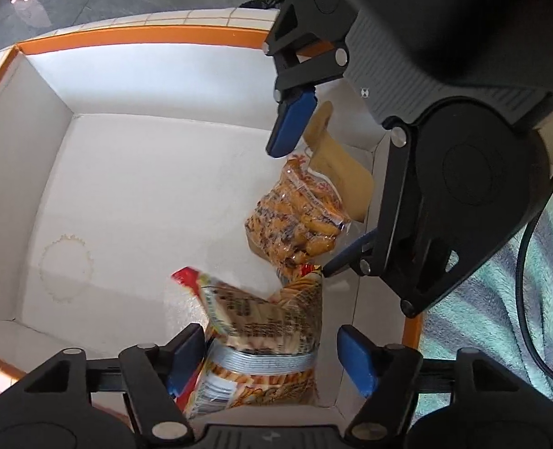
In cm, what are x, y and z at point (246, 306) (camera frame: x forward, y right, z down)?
(13.1, -1.2, 3.2)

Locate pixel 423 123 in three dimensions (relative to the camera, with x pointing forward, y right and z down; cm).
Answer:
(10.7, 5.1, -3.6)

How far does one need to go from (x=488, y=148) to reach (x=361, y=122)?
0.485 feet

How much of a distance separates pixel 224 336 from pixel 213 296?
1.7 cm

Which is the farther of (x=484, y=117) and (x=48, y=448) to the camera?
(x=484, y=117)

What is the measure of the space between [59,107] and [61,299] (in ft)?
0.516

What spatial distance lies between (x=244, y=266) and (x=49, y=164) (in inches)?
7.26

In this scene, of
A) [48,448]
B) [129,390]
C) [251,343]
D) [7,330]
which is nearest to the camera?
[48,448]

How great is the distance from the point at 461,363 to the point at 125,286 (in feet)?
0.686

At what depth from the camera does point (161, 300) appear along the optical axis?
0.216 metres

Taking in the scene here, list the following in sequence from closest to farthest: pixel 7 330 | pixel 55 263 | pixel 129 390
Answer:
1. pixel 129 390
2. pixel 7 330
3. pixel 55 263

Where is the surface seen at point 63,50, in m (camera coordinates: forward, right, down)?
(0.181, -0.148, -0.126)

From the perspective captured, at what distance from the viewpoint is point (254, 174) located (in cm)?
24.2

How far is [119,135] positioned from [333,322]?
21.7cm

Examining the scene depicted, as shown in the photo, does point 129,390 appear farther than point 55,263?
No

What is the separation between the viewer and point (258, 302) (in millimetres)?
134

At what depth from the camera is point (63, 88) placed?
0.222 m

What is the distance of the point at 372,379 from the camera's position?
0.095 metres

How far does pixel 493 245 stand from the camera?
0.320 feet

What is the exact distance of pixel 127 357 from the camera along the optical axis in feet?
0.285

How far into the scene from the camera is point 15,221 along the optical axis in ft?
0.657

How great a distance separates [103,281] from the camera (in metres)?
0.218
